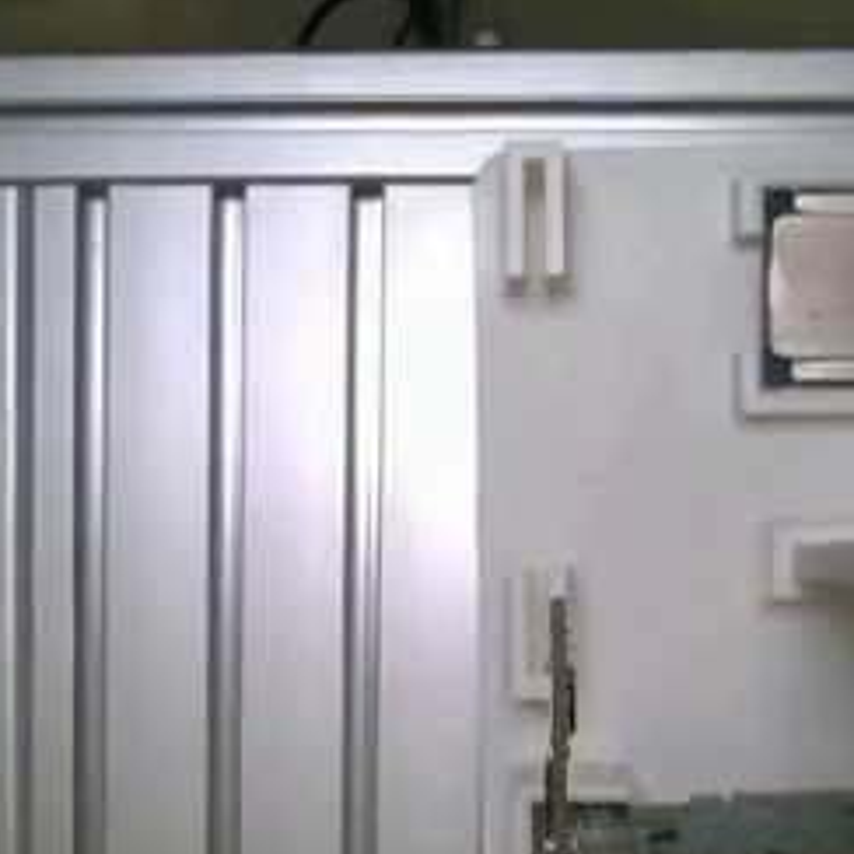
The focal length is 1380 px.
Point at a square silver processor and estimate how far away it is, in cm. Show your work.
Position in the image: (852, 253)
Edges: (850, 194), (850, 379)
Size in the image = 379 - 194 = 185 px
Real size ≈ 4.9 cm
Depth = focal length × real size / size in the image = 1380 × 4.9 / 185 = 36.6 cm
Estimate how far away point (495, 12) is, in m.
1.226
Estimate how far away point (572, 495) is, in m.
0.379
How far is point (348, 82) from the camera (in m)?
0.387
